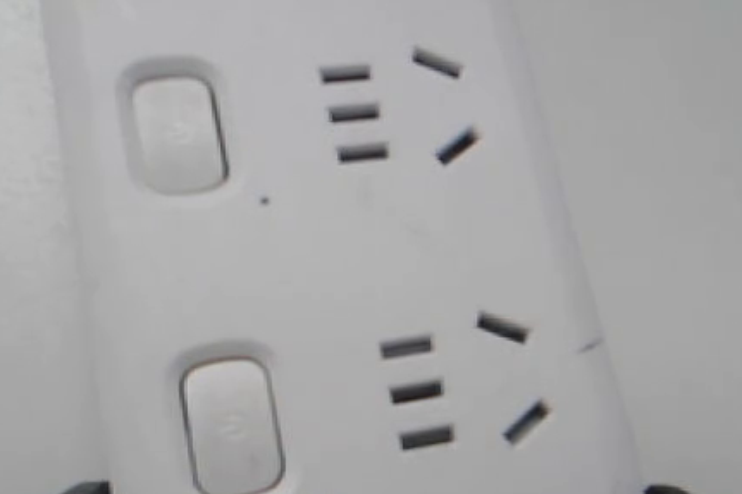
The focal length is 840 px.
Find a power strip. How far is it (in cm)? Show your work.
Position in the image: (372, 460)
Edges: (95, 343), (582, 273)
Span in pixels = sqrt((582 - 95)**2 + (343 - 273)**2) = 492 px
True span ~ 6.1 cm
Distance from the camera = focal length * true span / span in pixels = 840 * 6.1 / 492 = 10.4 cm
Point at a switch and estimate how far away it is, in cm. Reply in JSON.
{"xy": [228, 395], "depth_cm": 9.7}
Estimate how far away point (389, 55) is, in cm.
11.3
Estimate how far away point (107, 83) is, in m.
0.106
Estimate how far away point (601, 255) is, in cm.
15.2
